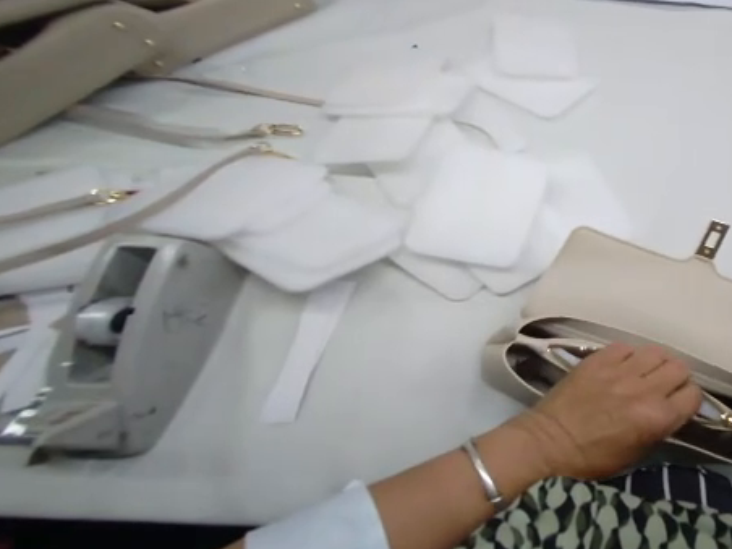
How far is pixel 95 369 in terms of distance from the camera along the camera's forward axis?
22.16 inches

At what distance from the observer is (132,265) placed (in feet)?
1.853

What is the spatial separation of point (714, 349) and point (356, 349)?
33.4 cm

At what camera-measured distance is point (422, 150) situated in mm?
594

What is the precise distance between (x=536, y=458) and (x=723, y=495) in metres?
0.128

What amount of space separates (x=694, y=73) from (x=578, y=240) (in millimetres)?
460

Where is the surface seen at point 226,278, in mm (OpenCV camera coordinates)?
(-119, 0, 610)

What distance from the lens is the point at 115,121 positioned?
2.442 ft

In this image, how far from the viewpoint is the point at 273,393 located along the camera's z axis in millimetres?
572

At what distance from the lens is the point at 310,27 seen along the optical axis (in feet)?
2.548

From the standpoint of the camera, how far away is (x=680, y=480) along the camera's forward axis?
31.0cm

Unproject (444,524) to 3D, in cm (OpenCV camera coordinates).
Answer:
(4.3, 16.5, 29.9)

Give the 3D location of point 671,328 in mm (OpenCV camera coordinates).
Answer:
(227, 67, 366)

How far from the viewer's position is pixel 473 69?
644mm

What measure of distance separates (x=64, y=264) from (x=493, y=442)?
0.413m

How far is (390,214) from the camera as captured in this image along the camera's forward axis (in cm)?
55.9
